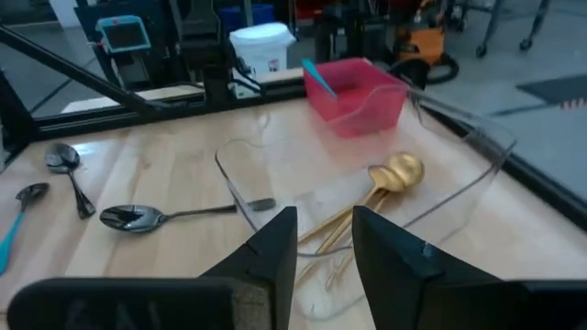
The dark-bowled spoon at pixel (127, 218) would vanish from the frame earliest under a pan in which direction, left or right?
Right.

Would lifting the handle at pixel (6, 243) straight up in the picture leave it on the right side of the image?
No.

Counting the handle at pixel (6, 243) and the dark-bowled spoon at pixel (127, 218), how many lie further left in the image than the dark-bowled spoon at pixel (127, 218): none or one?
One.

